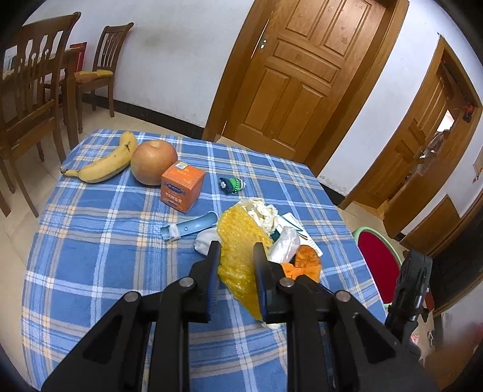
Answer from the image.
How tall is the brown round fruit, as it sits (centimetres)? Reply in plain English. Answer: The brown round fruit rises 6.0 cm from the table.
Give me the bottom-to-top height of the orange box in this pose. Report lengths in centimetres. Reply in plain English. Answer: The orange box stands 4.9 cm high.
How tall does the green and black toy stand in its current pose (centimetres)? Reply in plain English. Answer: In this pose, the height of the green and black toy is 1.8 cm.
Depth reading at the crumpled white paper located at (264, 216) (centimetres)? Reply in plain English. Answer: From the viewpoint of this photo, the crumpled white paper located at (264, 216) is 23.3 cm away.
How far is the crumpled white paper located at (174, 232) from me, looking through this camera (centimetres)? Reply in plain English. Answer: The crumpled white paper located at (174, 232) sits 20.8 cm from the camera.
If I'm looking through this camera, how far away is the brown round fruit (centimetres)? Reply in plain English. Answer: In camera coordinates, the brown round fruit has a depth of 21.7 cm.
